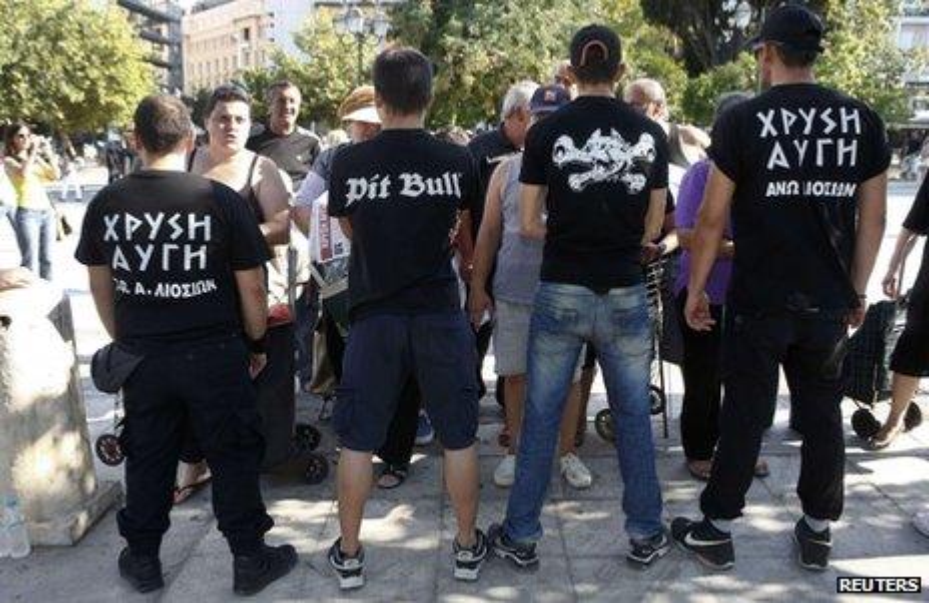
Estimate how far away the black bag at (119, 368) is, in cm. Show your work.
Edge pixels: (127, 347), (96, 389)
True size: about 18.7 cm
Apparent size = sqrt((127 - 96)^2 + (389 - 347)^2) = 52 px
Focal length: about 880 px
Distance = focal length * true size / apparent size = 880 * 18.7 / 52 = 316.5 cm
